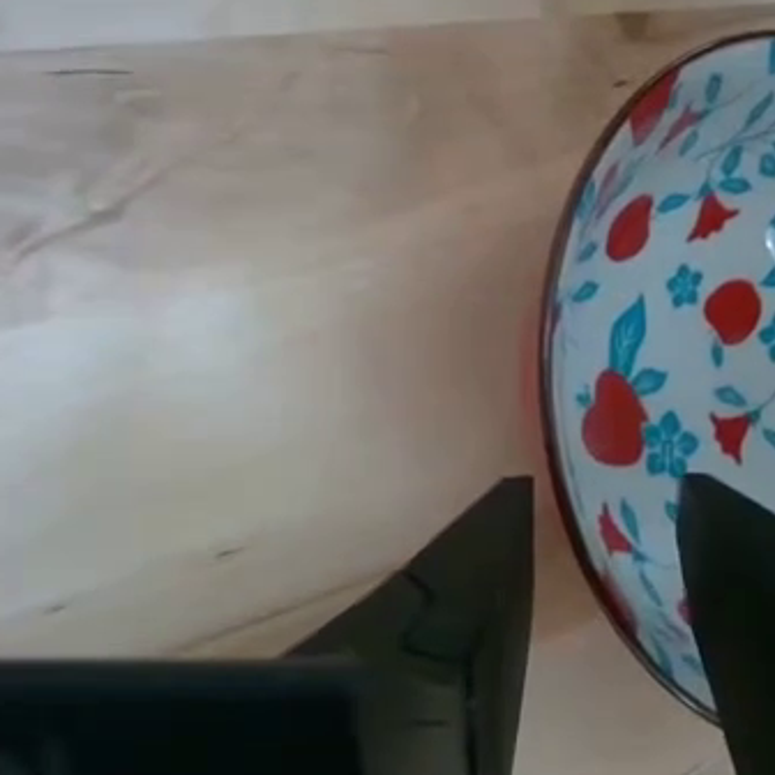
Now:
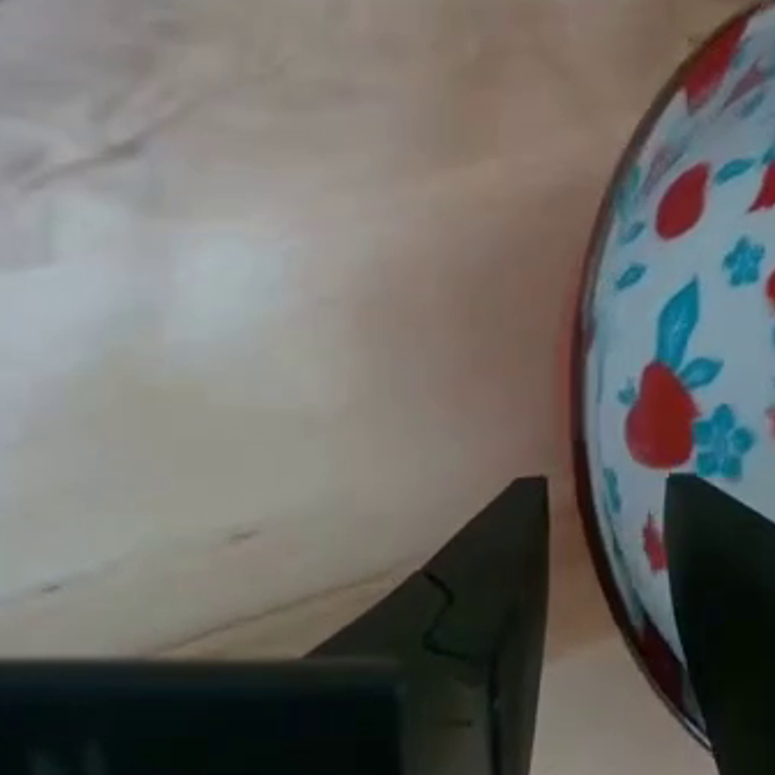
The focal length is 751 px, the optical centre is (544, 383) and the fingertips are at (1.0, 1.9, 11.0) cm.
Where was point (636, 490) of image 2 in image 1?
[596, 485]
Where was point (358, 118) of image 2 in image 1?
[317, 173]
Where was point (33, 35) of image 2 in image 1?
[18, 120]
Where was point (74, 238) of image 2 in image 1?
[67, 296]
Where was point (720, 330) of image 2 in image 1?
[665, 346]
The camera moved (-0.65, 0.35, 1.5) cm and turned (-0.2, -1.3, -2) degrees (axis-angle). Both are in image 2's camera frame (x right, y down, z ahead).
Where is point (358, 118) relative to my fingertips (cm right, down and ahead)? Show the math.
Match in image 1: (317, 173)
Lens distortion: small
Without the rotation = (317, 173) rotated by (0.2, 1.3, 2) degrees = (343, 164)
Shift in y = 164 - 118 = 46 px
Pixels from centre = 164 - 383 = -219 px
Depth = (focal length · move down - pixels from centre · move ahead) / shift = (751 · 0.35 - (-219) · 1.5) / 46 = (262.85 - (-328.5)) / 46 = 591.35 / 46 = 12.9 cm
Right of the camera = (x - centre x) · depth / focal length = (358 - 544) · 12.9 / 751 = -3.2 cm
Down from the camera = (y - centre y) · depth / focal length = (118 - 383) · 12.9 / 751 = -4.6 cm
Offset = (right, down, depth) - fingertips = (-3.2, -4.6, 12.9) - (1.0, 1.9, 11.0) = (-4.2, -6.5, 1.9) cm
If I closed now, would that point be between the fingertips? no
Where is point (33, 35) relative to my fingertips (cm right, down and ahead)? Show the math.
Match in image 1: (18, 120)
Lens distortion: small
Without the rotation = (18, 120) rotated by (0.2, 1.3, 2) degrees = (52, 103)
Shift in y = 103 - 35 = 68 px
Pixels from centre = 103 - 383 = -280 px
Depth = (focal length · move down - pixels from centre · move ahead) / shift = (751 · 0.35 - (-280) · 1.5) / 68 = (262.85 - (-420)) / 68 = 682.85 / 68 = 10.0 cm
Right of the camera = (x - centre x) · depth / focal length = (33 - 544) · 10.0 / 751 = -6.8 cm
Down from the camera = (y - centre y) · depth / focal length = (35 - 383) · 10.0 / 751 = -4.6 cm
Offset = (right, down, depth) - fingertips = (-6.8, -4.6, 10.0) - (1.0, 1.9, 11.0) = (-7.8, -6.5, -1.0) cm
If I closed now, would that point be between the fingertips? no
